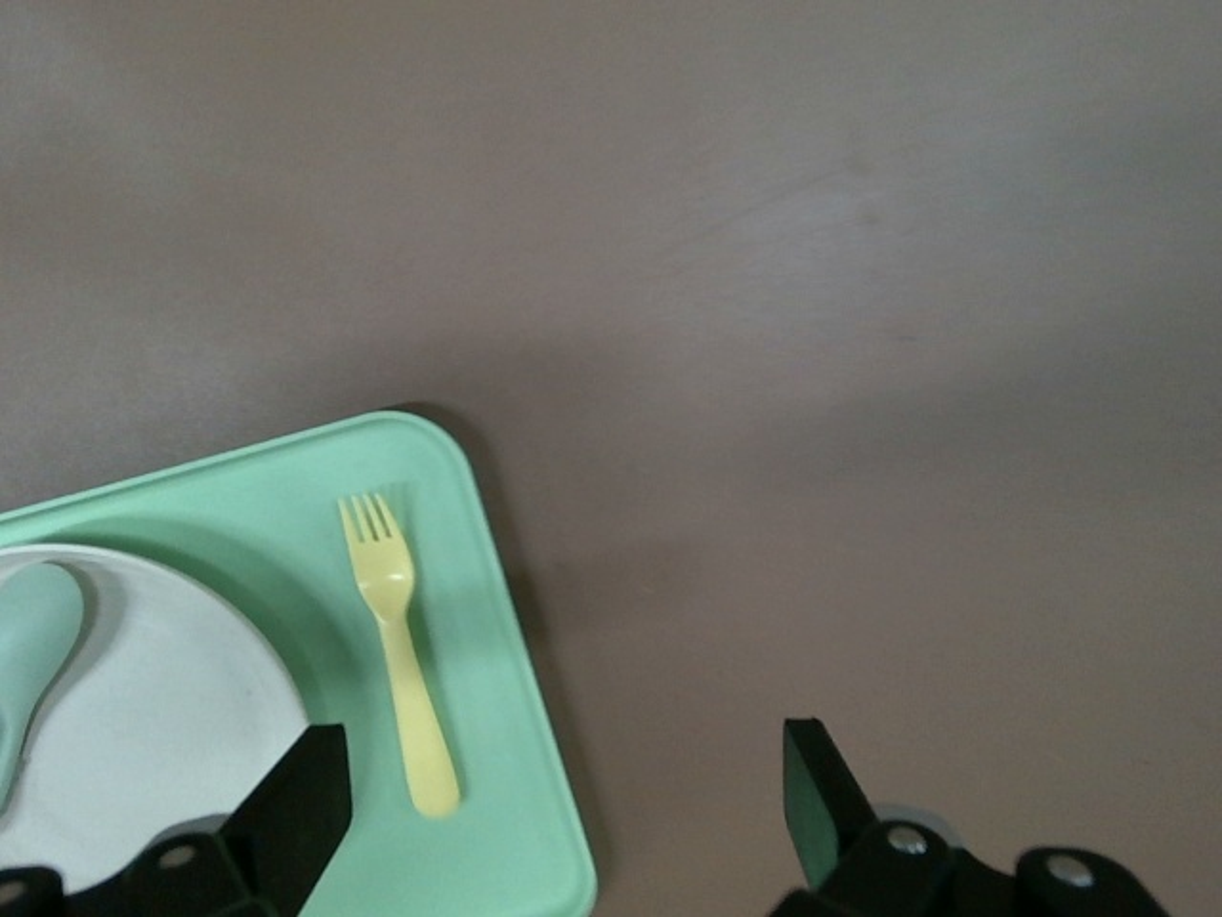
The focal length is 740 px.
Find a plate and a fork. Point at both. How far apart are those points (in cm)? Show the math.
Plate: pixel (172, 707), depth: about 33.4 cm
Fork: pixel (379, 554), depth: about 32.3 cm
Difference across the image: about 12.2 cm
Depth difference = 33.4 - 32.3 = 1.1 cm
Straight-line distance = sqrt(difference across the image^2 + depth difference^2) = sqrt(12.2^2 + 1.1^2) = 12.2 cm
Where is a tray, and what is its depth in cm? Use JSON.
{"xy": [243, 520], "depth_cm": 32.1}
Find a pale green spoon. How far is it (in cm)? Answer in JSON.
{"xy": [41, 597], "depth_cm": 30.5}
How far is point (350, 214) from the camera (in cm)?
30.0
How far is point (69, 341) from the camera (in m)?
0.308
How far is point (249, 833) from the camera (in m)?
0.113
